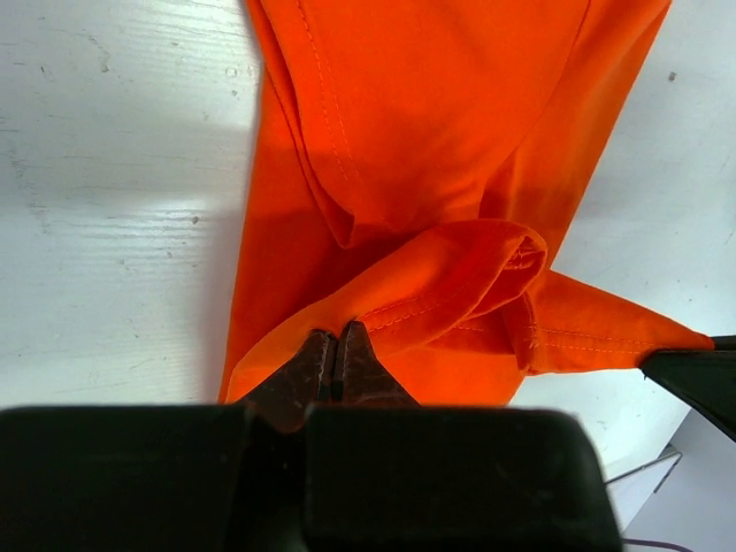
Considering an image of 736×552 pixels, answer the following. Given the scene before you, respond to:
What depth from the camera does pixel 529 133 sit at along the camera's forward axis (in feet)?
0.761

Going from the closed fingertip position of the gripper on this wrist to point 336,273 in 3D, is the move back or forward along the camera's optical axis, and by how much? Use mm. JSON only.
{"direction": "forward", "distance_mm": 73}

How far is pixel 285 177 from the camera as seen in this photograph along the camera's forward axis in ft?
0.634

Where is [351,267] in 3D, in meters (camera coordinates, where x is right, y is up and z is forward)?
(-0.004, 0.006, 0.222)

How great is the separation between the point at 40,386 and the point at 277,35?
6.97 inches

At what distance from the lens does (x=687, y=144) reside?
32.0 cm

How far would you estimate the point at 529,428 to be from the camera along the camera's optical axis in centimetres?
3.4

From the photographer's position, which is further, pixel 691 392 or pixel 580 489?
pixel 691 392

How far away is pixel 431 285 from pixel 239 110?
101 millimetres

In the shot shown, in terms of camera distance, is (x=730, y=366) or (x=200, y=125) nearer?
(x=200, y=125)

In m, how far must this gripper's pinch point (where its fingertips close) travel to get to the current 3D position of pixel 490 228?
0.076

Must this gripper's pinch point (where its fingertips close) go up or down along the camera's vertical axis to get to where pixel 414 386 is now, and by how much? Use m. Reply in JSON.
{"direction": "down", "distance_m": 0.047}

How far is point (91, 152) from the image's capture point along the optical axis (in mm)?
160

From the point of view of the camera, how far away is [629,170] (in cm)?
30.4

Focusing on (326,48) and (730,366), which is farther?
(730,366)

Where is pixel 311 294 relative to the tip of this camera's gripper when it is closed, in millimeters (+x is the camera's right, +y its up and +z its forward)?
(-18, 10, 74)

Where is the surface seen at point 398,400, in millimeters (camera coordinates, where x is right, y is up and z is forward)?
(7, -22, 83)

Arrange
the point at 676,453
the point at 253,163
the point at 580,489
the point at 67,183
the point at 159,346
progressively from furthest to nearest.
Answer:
the point at 676,453 > the point at 159,346 > the point at 253,163 > the point at 67,183 > the point at 580,489

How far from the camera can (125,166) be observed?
6.60 inches

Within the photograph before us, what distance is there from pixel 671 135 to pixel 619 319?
0.568 feet

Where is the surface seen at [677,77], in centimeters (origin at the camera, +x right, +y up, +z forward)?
(20.0, 12.7, 28.0)

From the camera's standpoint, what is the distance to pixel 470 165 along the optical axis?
0.222 m

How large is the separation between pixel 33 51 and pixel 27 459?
0.518 feet

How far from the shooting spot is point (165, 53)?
15.6 centimetres

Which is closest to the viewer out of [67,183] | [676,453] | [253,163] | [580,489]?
[580,489]

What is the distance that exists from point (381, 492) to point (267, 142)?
172 millimetres
